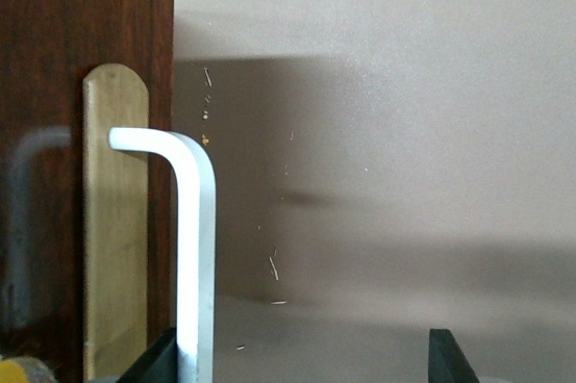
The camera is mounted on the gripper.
horizontal and vertical gripper correction for the smooth white metal U-shaped handle (inches; count right and up as positive): (-1.5, 2.9)
